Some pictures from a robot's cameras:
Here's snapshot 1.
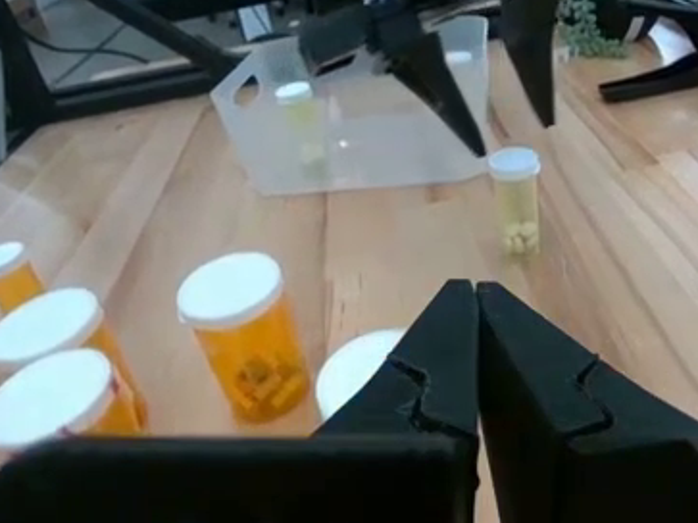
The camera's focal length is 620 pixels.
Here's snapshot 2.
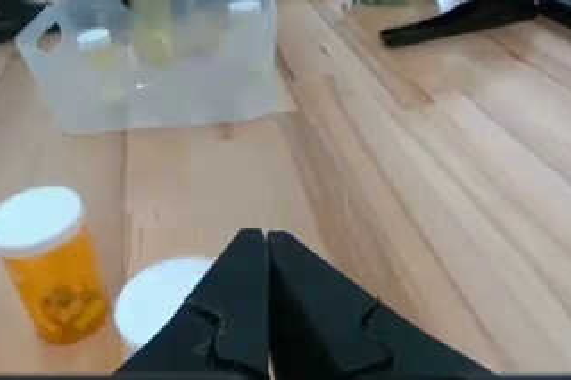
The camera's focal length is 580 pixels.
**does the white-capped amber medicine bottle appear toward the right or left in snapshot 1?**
left

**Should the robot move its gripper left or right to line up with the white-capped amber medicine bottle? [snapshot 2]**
left

